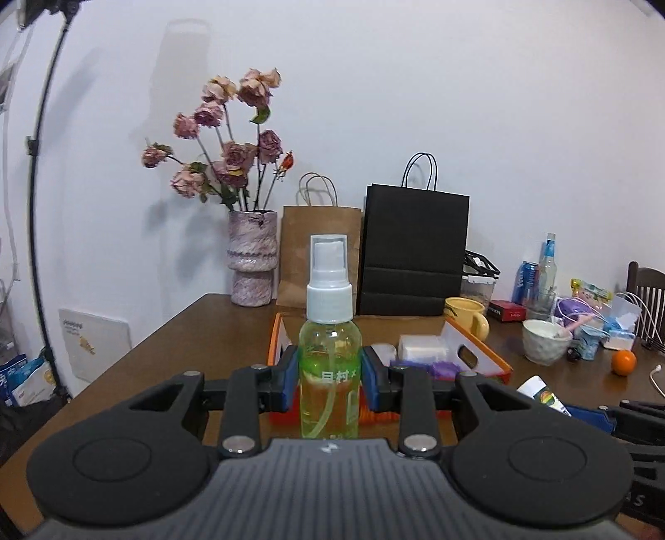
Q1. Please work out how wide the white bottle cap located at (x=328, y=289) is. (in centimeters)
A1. 1.7

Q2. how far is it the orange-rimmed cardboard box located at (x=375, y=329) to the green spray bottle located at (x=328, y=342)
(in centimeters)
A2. 43.9

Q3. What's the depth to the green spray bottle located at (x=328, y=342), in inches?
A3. 5.2

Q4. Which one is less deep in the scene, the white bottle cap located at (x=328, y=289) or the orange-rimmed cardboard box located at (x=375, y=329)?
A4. white bottle cap

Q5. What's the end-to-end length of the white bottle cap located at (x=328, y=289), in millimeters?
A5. 39

